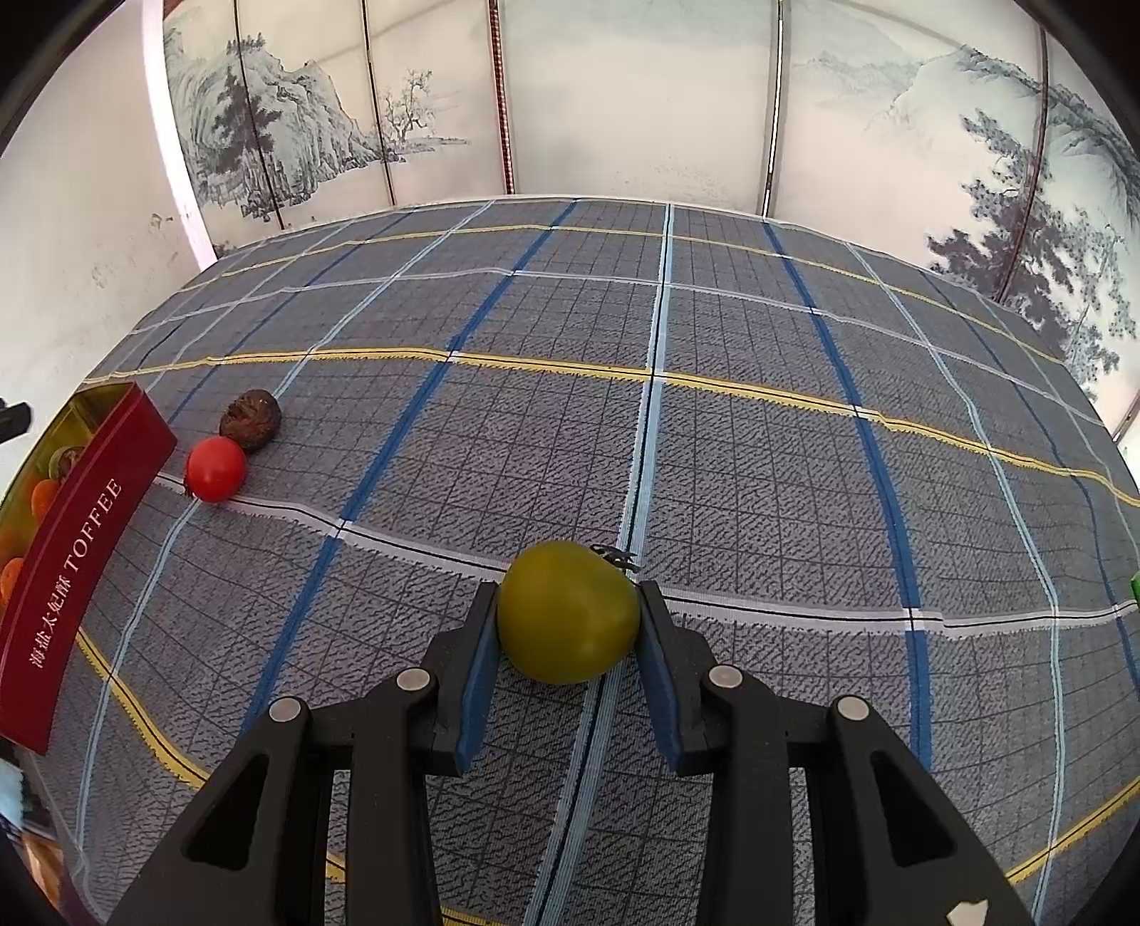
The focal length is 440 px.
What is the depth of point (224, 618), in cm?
12.2
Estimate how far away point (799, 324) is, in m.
0.231
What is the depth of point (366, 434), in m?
0.180
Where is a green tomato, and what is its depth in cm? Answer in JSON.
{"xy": [568, 622], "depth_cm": 9.3}
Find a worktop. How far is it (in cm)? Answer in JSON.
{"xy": [713, 456], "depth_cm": 16.3}
